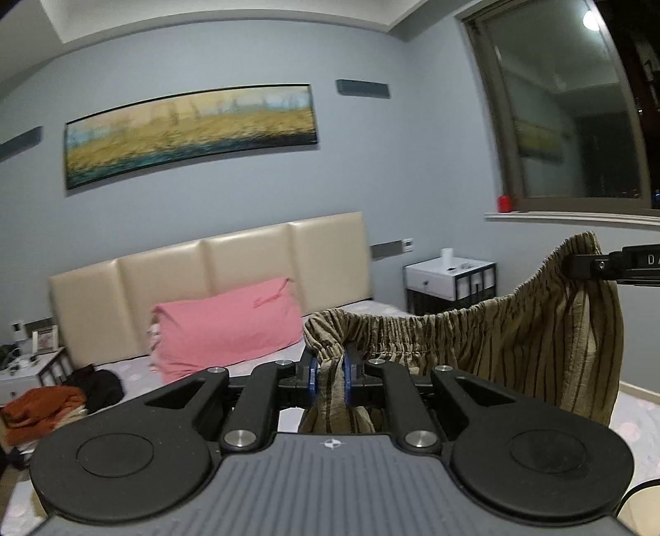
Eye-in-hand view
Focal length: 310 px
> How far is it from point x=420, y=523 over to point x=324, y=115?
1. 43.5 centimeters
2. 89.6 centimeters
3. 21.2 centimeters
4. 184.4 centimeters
4.
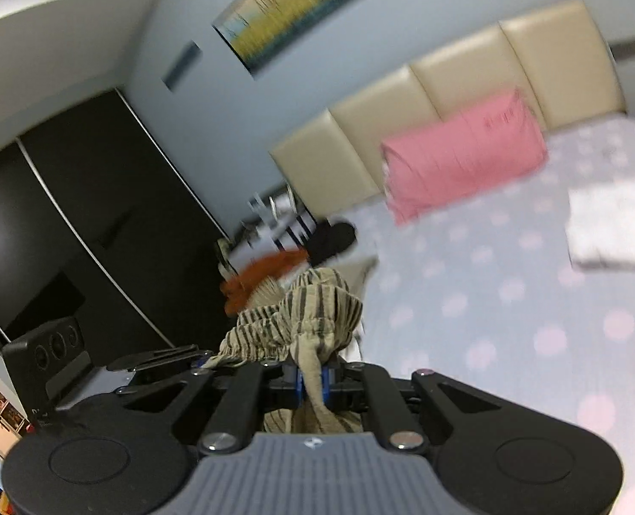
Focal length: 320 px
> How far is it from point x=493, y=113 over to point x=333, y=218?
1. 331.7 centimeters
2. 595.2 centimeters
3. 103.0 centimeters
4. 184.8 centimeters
3.
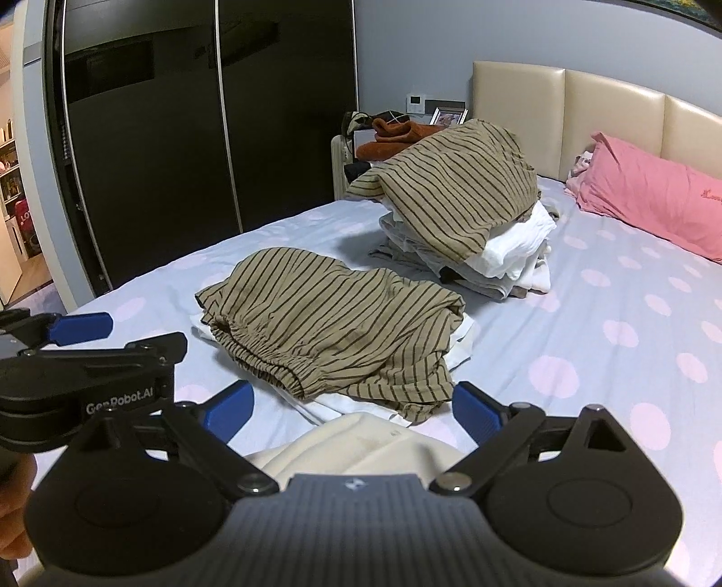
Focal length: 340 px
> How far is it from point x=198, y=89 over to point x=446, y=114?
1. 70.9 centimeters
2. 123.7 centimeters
2.
